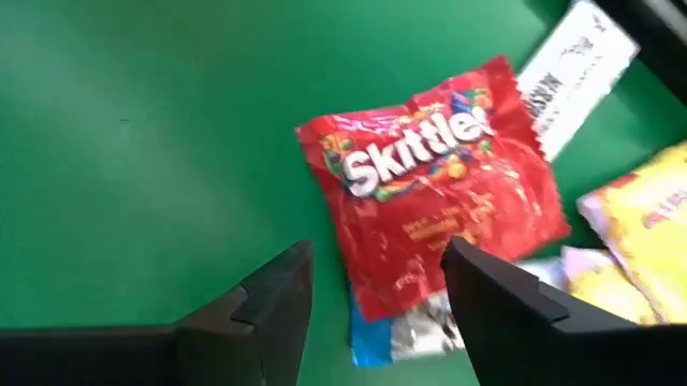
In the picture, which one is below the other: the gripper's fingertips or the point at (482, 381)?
the point at (482, 381)

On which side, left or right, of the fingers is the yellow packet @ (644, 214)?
right

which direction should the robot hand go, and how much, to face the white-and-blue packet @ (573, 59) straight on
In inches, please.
right 3.1 inches, up 2.3 inches

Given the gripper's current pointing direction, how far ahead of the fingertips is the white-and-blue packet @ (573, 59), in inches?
2.1 inches

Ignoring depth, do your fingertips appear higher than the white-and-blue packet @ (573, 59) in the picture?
no

